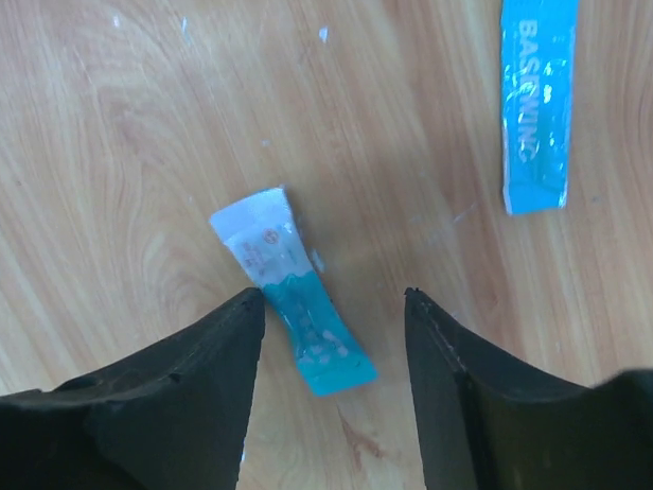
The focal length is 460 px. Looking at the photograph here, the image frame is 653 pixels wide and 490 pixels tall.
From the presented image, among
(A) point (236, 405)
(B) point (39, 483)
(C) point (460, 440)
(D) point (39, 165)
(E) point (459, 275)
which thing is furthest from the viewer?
(E) point (459, 275)

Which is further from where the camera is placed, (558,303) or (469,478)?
(558,303)

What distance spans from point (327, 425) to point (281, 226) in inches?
3.05

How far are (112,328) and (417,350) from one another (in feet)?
0.32

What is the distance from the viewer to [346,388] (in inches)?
6.44

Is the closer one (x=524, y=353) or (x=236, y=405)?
(x=236, y=405)

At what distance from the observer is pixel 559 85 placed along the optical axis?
0.14m

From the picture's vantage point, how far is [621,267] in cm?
16.3

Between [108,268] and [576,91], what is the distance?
0.533 ft

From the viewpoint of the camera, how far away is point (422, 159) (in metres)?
0.15

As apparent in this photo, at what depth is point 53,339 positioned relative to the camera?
0.15 meters

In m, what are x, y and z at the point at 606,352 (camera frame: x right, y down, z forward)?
(0.110, 0.042, 0.172)

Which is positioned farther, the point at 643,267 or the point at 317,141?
the point at 643,267

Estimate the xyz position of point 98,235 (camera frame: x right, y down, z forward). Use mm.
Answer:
(-70, -3, 144)

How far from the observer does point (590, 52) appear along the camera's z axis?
0.470 feet

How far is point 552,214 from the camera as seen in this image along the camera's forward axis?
0.512ft

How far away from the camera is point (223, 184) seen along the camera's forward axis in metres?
0.14

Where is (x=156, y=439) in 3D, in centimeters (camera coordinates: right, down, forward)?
(-2.7, 3.0, 7.2)

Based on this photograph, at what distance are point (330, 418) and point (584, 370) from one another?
0.10 m

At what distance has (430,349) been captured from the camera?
0.10m

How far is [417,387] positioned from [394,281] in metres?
0.04

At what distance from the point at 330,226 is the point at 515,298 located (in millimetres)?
74

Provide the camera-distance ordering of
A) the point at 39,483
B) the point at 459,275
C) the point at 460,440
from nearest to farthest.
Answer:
the point at 39,483 < the point at 460,440 < the point at 459,275
